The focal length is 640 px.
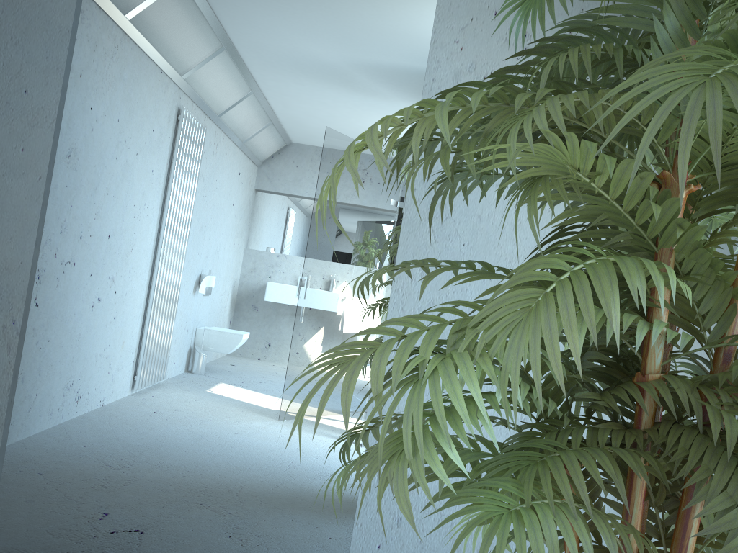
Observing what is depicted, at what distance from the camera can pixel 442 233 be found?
193 cm

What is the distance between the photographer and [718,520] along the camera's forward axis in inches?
25.1

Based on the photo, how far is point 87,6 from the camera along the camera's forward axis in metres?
1.99

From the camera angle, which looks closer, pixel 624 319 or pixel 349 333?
pixel 624 319

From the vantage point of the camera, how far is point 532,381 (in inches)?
34.3

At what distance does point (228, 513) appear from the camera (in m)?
1.94

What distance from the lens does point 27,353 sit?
197cm

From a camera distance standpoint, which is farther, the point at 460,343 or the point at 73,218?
the point at 73,218

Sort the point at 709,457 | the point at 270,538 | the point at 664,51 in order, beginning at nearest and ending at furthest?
the point at 709,457, the point at 664,51, the point at 270,538

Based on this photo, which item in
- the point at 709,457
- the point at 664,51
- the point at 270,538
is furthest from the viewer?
the point at 270,538

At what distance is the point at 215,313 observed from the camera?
77.1 inches

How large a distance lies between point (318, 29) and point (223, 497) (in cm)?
146

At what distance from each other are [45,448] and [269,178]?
108cm

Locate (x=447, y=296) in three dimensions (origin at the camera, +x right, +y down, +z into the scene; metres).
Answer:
(0.24, 0.06, 1.93)

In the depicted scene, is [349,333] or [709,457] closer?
[709,457]

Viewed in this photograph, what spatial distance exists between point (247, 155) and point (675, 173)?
1408mm

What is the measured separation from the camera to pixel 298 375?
6.39 feet

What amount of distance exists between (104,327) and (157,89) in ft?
2.47

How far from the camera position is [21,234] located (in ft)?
6.42

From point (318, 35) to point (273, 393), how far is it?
111 cm

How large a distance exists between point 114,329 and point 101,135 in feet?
1.97

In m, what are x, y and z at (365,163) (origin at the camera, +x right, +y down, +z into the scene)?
(-0.01, -0.35, 1.96)

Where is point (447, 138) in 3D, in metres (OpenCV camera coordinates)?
(0.09, -0.16, 0.72)
